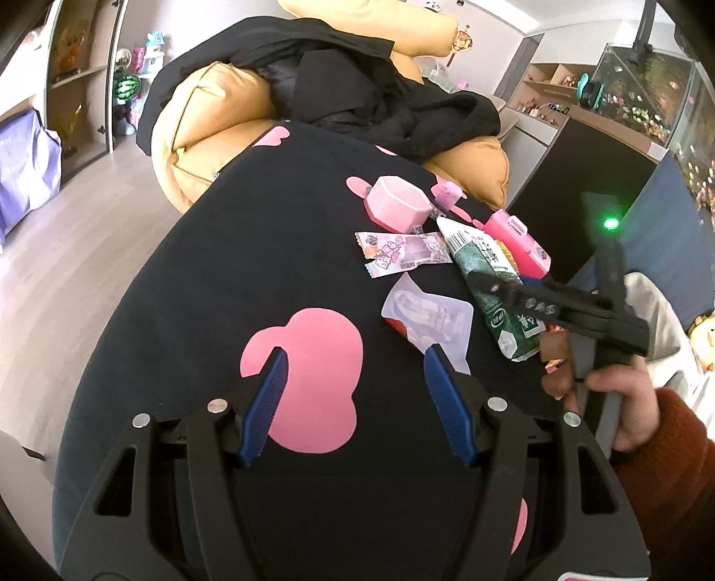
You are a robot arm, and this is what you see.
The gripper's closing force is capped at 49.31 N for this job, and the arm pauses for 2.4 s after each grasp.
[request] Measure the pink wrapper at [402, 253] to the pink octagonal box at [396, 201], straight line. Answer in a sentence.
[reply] My estimate is 5.3 cm.
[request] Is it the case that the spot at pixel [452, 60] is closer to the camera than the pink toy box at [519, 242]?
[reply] No
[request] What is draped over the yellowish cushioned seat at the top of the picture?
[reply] A black cloth or garment
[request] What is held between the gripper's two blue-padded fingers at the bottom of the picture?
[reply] Nothing
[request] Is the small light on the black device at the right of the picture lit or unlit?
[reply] The light is lit and glowing green.
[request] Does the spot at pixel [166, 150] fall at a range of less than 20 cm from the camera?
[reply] No
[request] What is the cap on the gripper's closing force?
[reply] The closing force is capped at 49.31 N.
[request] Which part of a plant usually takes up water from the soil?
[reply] The roots usually take up water from the soil.
